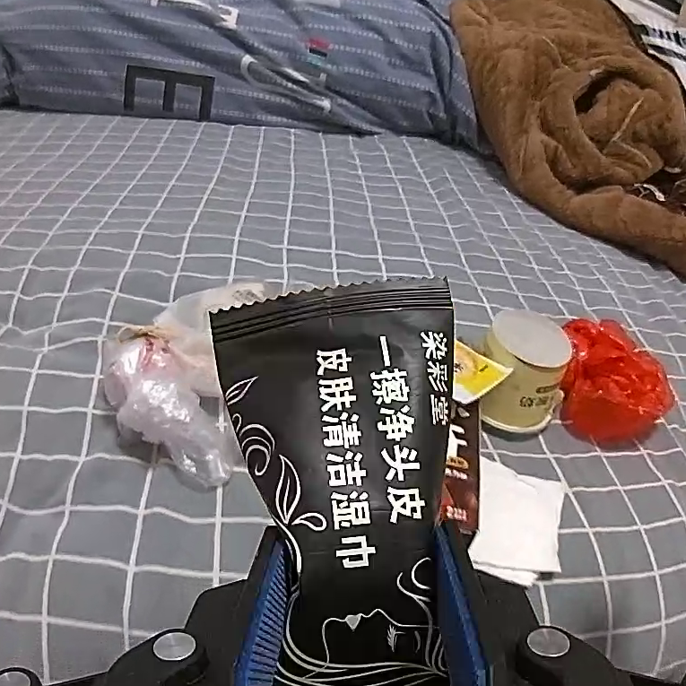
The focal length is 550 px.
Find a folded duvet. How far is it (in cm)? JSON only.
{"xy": [221, 39], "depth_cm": 72.8}
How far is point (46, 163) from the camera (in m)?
0.613
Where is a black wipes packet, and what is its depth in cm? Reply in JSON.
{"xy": [342, 452], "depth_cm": 11.6}
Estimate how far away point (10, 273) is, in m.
0.428
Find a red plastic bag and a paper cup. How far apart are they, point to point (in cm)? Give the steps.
Red plastic bag: at (615, 380), depth: about 41.5 cm
Paper cup: at (525, 371), depth: about 38.0 cm
Gap in the image plane: about 9.0 cm
Depth gap = 41.5 - 38.0 = 3.5 cm
Straight-line distance = sqrt(gap in the image plane^2 + depth gap^2) = sqrt(9.0^2 + 3.5^2) = 9.7 cm
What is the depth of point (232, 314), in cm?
13.2
